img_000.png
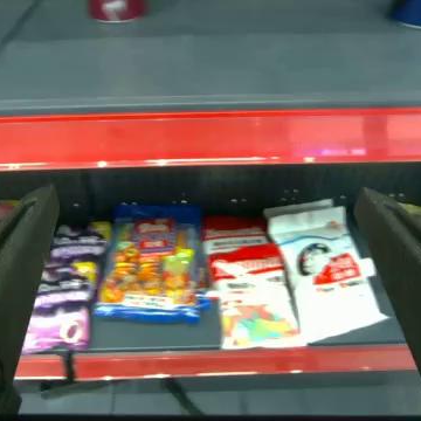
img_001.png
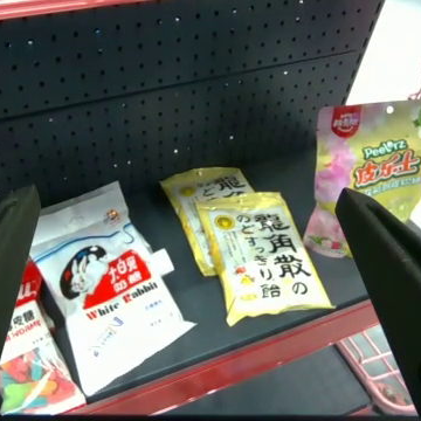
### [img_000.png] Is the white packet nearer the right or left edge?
right

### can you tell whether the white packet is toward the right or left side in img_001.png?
left

